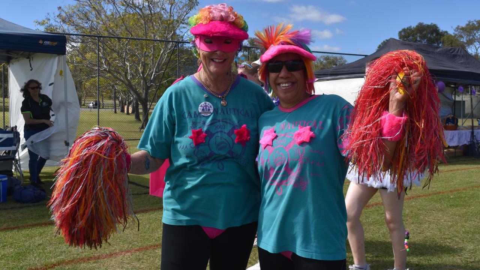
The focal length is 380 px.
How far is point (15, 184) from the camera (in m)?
5.898
